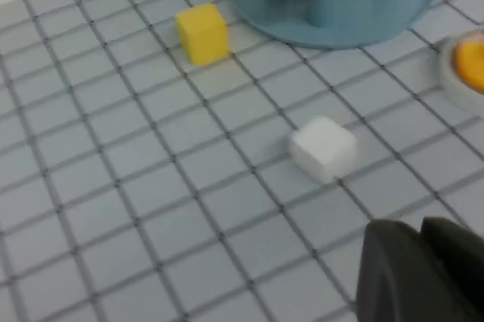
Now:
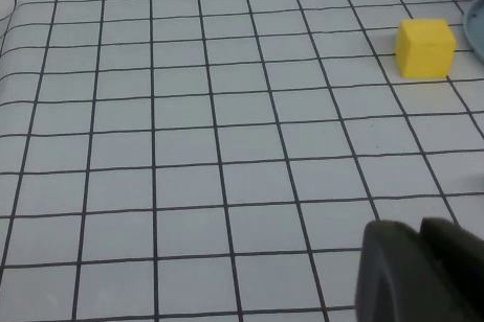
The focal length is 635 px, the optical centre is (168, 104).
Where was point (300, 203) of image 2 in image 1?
[141, 222]
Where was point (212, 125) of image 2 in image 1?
[39, 172]
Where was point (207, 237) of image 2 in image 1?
[66, 288]
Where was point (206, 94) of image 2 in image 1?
[25, 141]
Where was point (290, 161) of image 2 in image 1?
[121, 183]
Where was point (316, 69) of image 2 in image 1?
[119, 81]
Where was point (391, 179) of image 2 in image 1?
[208, 168]
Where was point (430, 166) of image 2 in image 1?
[236, 146]
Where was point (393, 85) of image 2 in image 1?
[188, 74]
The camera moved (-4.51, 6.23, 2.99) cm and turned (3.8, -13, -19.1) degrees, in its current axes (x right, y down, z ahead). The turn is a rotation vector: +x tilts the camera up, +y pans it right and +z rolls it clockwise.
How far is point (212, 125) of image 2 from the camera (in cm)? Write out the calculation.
In image 1: (39, 172)
Lens distortion: small
Without the rotation = (39, 172) rotated by (-3.8, 13, 19.1) degrees = (160, 190)
Shift in y = 190 - 125 = 65 px
Pixels from centre = 190 - 104 = 86 px
Depth = (focal length · move down - pixels from centre · move ahead) / shift = (635 · 6.23 - 86 · 2.99) / 65 = (3956.05 - 257.14) / 65 = 3698.91 / 65 = 56.9 cm
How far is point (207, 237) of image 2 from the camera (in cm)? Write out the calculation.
In image 1: (66, 288)
Lens distortion: small
Without the rotation = (66, 288) rotated by (-3.8, 13, 19.1) degrees = (146, 309)
Shift in y = 309 - 237 = 72 px
Pixels from centre = 309 - 104 = 205 px
Depth = (focal length · move down - pixels from centre · move ahead) / shift = (635 · 6.23 - 205 · 2.99) / 72 = (3956.05 - 612.95) / 72 = 3343.1 / 72 = 46.4 cm
